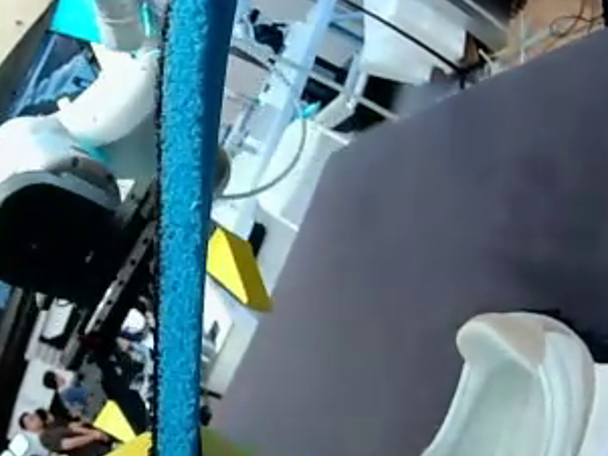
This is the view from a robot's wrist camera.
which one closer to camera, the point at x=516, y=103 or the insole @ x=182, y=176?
the insole @ x=182, y=176
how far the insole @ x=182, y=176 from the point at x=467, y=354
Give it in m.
0.212 meters
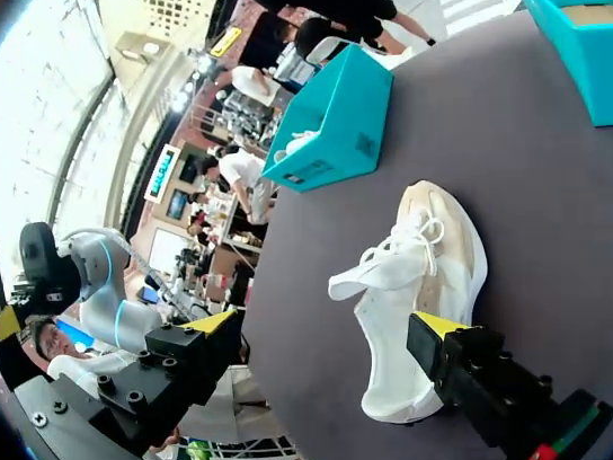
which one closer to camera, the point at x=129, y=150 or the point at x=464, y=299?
the point at x=464, y=299
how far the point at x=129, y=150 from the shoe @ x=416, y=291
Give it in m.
7.274 meters
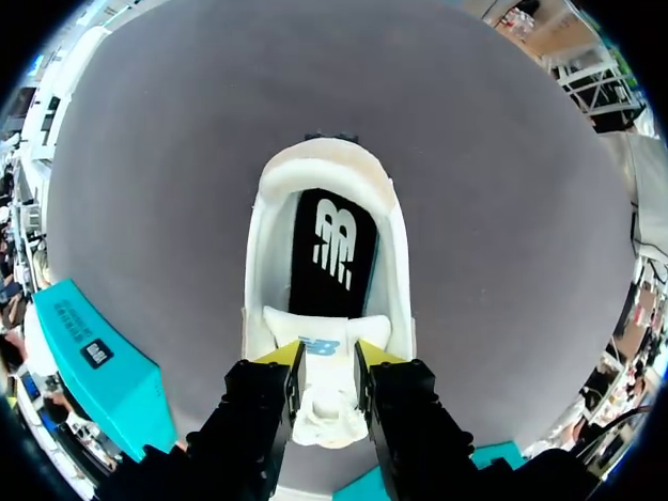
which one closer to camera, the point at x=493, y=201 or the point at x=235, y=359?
the point at x=493, y=201
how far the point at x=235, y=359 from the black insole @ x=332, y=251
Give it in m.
0.185 meters
